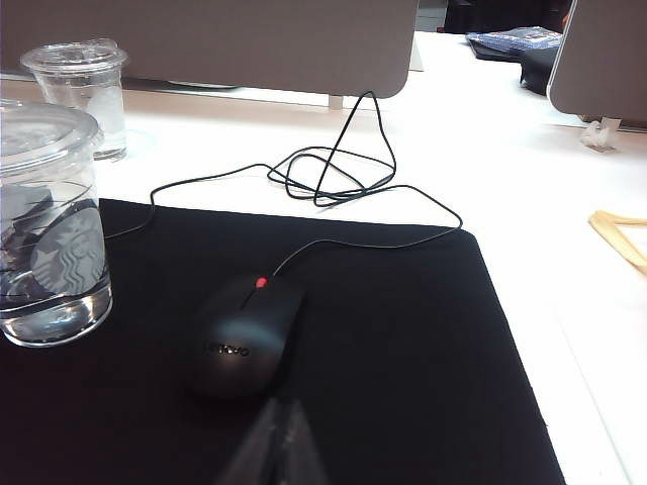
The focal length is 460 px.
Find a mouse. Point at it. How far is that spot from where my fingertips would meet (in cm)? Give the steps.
Where the fingertips would meet: pixel (286, 419), depth: about 9.6 cm
Mouse: pixel (244, 322), depth: about 26.1 cm
Ahead = object depth - fingertip depth = 26.1 - 9.6 = 16.5 cm
Right of the fingertips: about -4.0 cm
Down from the fingertips: about 0.9 cm
Straight-line distance = sqrt(ahead^2 + right^2 + down^2) = sqrt(16.5^2 + (-4.0)^2 + 0.9^2) = 17.0 cm
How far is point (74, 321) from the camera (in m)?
0.277
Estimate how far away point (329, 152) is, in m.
0.558
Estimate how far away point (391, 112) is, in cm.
69.5
